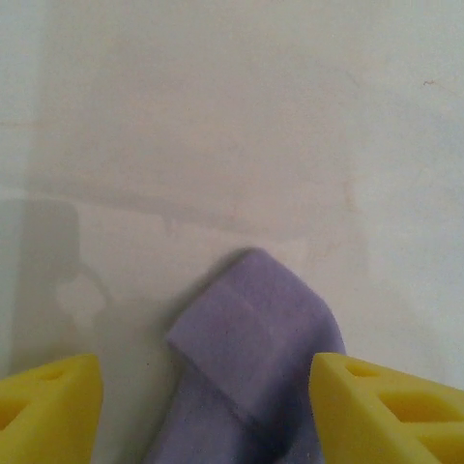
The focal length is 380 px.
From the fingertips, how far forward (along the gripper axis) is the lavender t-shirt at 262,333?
1.7 cm.
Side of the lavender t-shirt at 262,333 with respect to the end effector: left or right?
Right.
